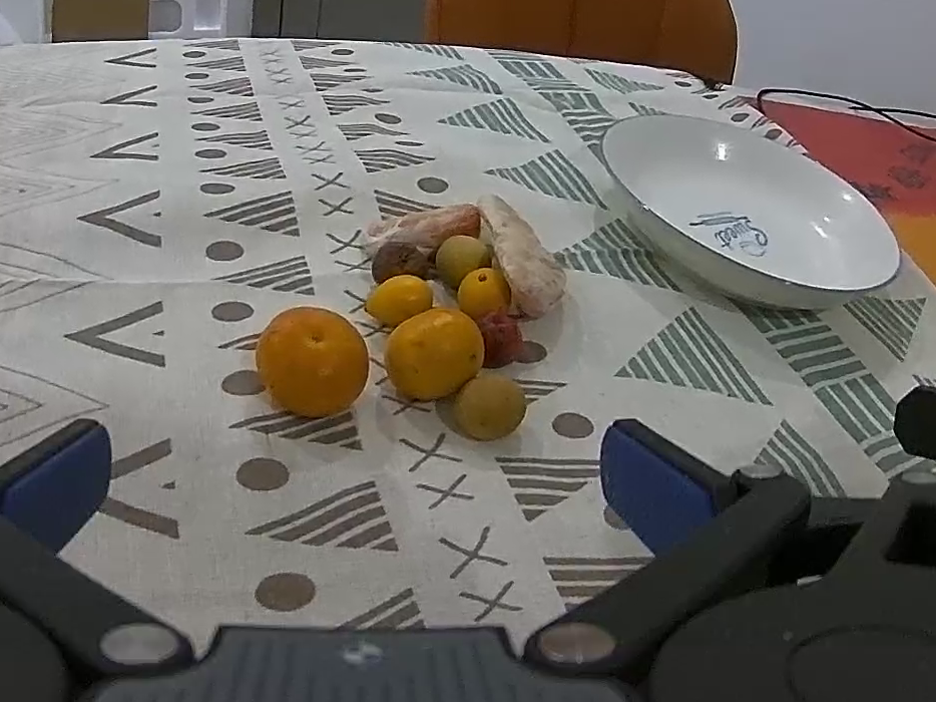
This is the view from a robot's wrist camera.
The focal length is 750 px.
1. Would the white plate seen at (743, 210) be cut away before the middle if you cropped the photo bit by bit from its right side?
Yes
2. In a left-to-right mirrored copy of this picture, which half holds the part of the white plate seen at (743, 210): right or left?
Left
